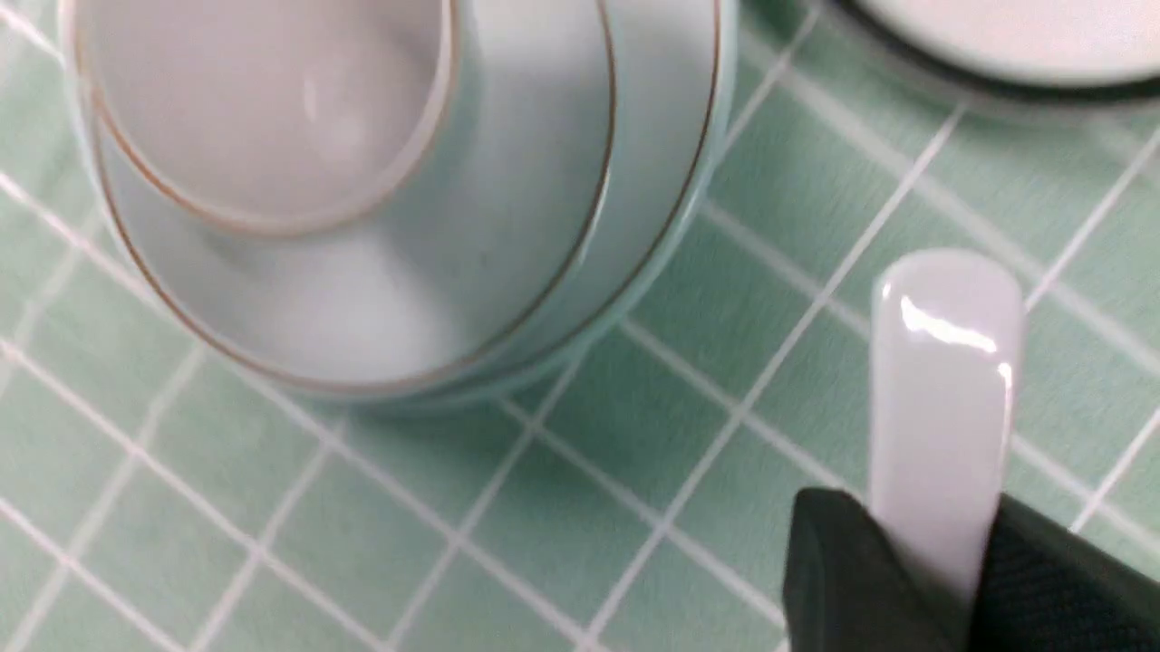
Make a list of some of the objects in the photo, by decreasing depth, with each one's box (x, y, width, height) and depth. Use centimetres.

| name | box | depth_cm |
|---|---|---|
| white ceramic bowl | [405, 0, 333, 408] | 21.5 |
| white dish black rim | [810, 0, 350, 114] | 20.7 |
| white ceramic bowl | [77, 0, 395, 235] | 16.1 |

